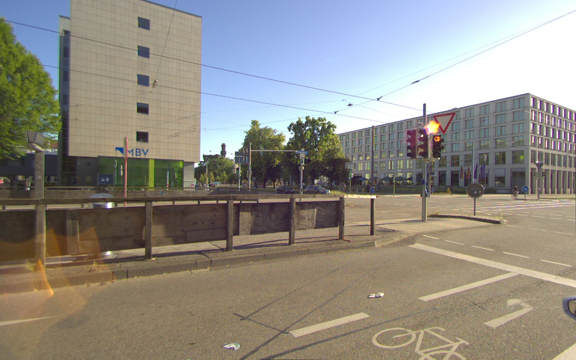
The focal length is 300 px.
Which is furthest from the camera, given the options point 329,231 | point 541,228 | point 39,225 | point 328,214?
point 541,228

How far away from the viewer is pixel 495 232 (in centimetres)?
899

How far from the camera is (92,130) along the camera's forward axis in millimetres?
33213

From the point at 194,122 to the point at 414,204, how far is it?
1162 inches

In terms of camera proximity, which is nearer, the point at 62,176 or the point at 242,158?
the point at 242,158

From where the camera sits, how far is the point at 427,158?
11.7 metres

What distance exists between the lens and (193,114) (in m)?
38.7

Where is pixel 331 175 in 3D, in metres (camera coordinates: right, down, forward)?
(8.64, -1.41, 61.03)

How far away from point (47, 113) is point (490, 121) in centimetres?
8940

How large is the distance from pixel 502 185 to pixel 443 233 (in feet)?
267

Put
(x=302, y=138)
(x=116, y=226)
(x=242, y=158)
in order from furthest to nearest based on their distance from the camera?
(x=302, y=138), (x=242, y=158), (x=116, y=226)

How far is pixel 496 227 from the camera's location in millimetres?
9797

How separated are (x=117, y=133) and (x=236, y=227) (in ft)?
115

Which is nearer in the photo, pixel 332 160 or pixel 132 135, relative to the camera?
pixel 132 135

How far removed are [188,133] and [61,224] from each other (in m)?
36.0

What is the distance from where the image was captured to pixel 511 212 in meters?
14.7

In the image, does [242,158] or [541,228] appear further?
[242,158]

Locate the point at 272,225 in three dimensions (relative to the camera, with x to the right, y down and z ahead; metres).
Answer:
(-0.39, 0.89, 6.31)

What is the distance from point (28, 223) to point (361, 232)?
6860 millimetres

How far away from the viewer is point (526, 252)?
257 inches

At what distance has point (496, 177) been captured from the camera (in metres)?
75.0

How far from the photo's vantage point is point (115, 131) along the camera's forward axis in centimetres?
3432

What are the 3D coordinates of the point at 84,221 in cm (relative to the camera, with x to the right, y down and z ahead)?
(-322, 60, 462)
